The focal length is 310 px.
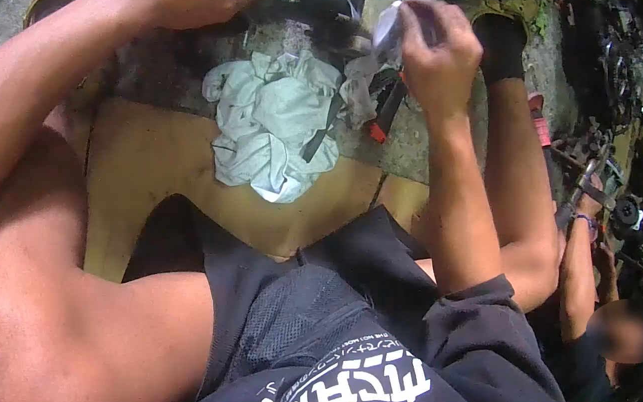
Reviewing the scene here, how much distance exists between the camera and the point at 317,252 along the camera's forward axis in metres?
0.490

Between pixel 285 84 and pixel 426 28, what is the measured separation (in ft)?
0.677

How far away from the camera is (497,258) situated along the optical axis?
31.2cm

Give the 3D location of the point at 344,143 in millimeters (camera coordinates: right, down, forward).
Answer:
(38, -92, 487)

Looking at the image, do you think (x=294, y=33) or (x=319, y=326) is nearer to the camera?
(x=319, y=326)

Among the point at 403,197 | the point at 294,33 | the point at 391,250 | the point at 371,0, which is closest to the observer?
the point at 371,0

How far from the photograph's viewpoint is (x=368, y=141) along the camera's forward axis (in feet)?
1.639

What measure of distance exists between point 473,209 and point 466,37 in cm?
17.2

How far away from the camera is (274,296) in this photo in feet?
1.181

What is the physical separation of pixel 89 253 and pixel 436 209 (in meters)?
0.527

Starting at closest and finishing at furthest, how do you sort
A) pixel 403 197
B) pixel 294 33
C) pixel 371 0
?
pixel 371 0 < pixel 294 33 < pixel 403 197

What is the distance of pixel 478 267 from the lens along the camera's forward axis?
0.986 ft

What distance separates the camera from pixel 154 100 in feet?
1.230

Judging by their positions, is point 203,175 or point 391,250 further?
point 391,250

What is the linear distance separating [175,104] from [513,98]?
52.0 cm

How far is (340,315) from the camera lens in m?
0.325

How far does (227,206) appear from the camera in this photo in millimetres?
466

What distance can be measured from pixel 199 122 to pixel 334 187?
0.237 metres

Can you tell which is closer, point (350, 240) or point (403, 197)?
point (350, 240)

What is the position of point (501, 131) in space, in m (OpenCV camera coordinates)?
(0.290, -0.109, 0.424)

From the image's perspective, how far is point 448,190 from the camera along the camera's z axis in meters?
0.301

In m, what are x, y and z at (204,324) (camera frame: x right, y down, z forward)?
(-0.105, 0.114, 0.252)

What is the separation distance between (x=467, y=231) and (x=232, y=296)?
0.866 ft
